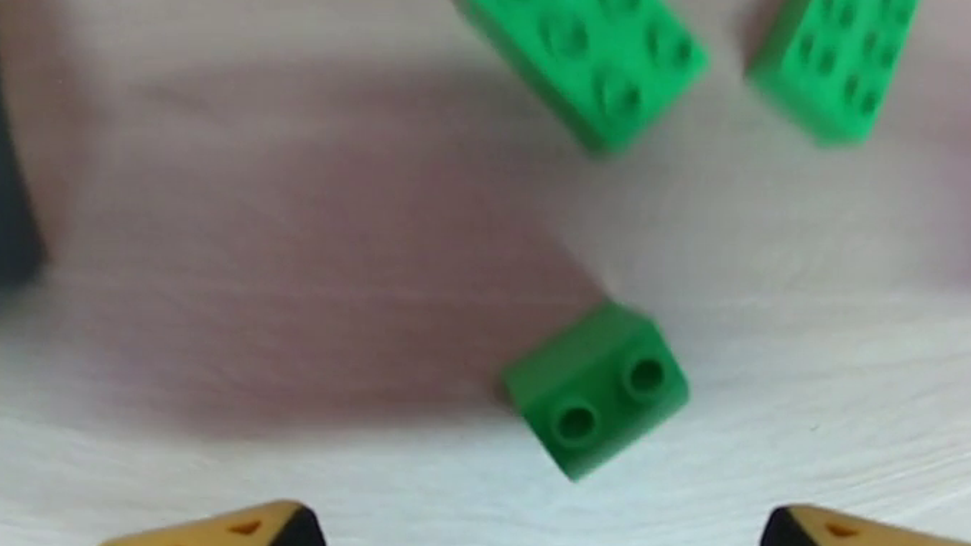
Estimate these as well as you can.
1. Find a two-stud brick and give the pixel.
(595, 388)
